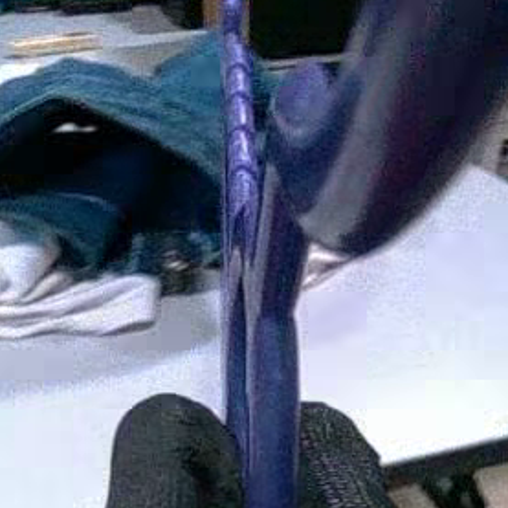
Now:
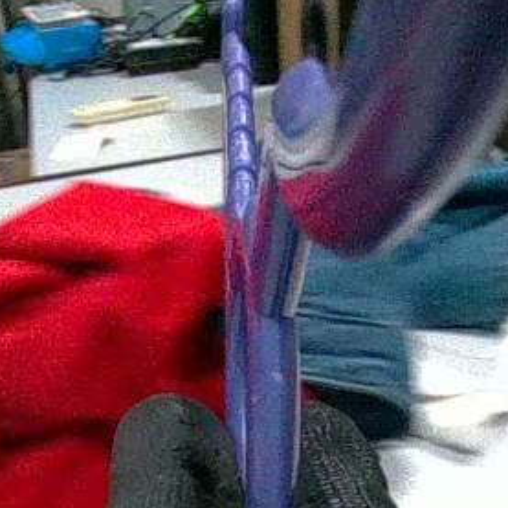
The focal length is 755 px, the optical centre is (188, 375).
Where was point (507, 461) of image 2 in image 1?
[330, 296]
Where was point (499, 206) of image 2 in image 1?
hidden
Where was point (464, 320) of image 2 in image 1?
hidden
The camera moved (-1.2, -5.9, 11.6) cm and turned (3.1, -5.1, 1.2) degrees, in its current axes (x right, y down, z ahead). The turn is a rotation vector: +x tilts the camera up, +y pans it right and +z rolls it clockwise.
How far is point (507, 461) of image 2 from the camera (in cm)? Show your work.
Same point in image 1: (330, 296)
Lens distortion: small
With the camera's turn undone = (330, 296) rotated by (-3.1, 5.1, -1.2) degrees = (399, 332)
Disparity in y = 332 - 461 = -129 px
Pixels from centre = 332 - 375 = -43 px
Depth = (focal length * move down - pixels from centre * move ahead) / disparity = (755 * (-5.9) - (-43) * 11.6) / (-129) = (-4454.5 - (-498.8)) / (-129) = -3955.7 / (-129) = 30.7 cm
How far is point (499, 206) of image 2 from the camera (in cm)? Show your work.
Same point in image 1: hidden, so can't triangulate
Depth by eye: about 46.1 cm
